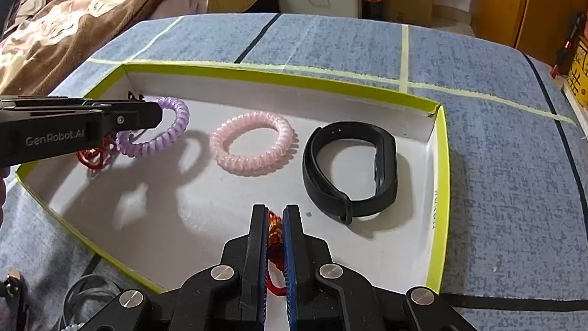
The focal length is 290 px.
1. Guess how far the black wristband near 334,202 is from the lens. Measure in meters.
Roughly 0.143 meters.
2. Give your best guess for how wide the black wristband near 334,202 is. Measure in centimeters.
Roughly 5.0 centimeters.
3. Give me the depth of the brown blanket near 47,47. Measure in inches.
Roughly 24.2 inches.
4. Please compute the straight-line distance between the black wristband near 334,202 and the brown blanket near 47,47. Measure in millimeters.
Roughly 862 millimeters.
